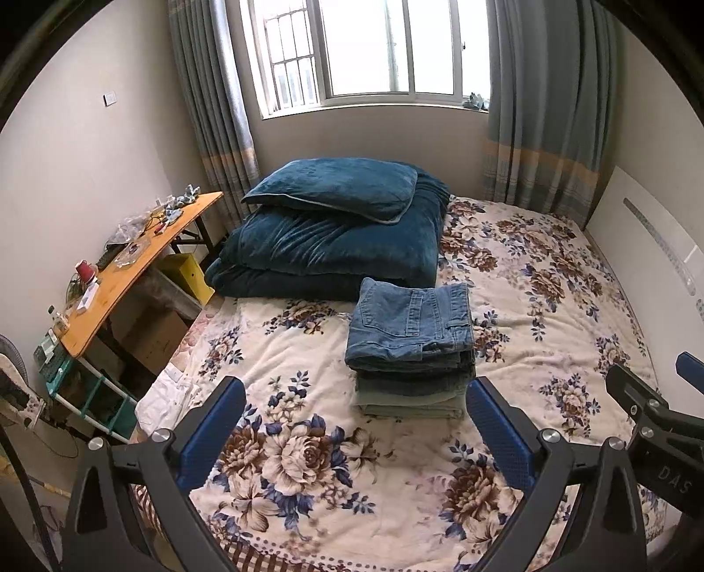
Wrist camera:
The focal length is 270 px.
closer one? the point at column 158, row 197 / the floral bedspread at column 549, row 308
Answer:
The floral bedspread at column 549, row 308.
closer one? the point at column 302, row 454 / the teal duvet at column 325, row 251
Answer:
The point at column 302, row 454.
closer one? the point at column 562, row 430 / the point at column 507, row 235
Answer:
The point at column 562, row 430.
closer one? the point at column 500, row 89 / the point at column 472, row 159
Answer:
The point at column 500, row 89.
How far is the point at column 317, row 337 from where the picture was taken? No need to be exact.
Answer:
811mm.
